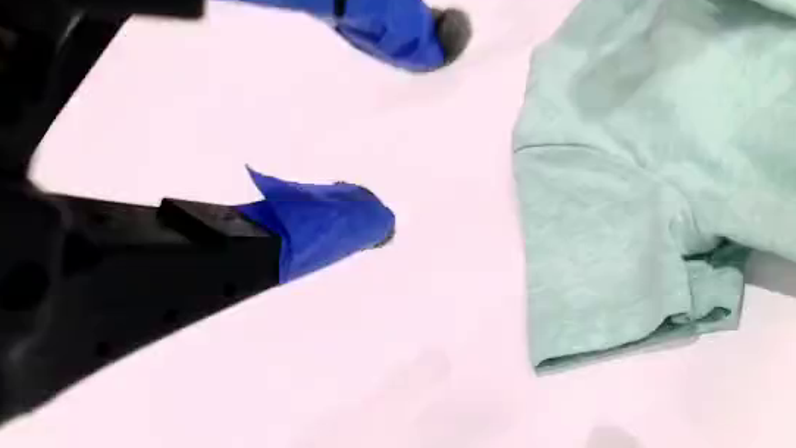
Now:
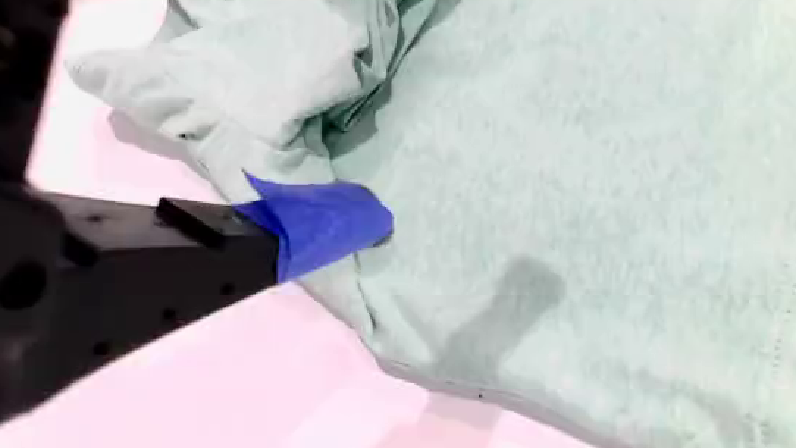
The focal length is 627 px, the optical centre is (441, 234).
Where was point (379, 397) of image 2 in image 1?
out of view
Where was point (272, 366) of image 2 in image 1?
out of view
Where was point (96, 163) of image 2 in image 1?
[455, 180]
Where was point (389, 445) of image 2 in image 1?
out of view
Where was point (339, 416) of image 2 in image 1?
out of view
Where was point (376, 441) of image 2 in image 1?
out of view
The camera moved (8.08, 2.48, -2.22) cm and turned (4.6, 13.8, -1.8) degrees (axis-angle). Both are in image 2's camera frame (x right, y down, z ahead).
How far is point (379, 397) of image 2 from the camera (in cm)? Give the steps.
In image 1: out of view, so can't triangulate
Depth ≈ 14.2 cm
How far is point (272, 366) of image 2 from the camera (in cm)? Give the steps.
In image 1: out of view, so can't triangulate
Depth ≈ 15.9 cm
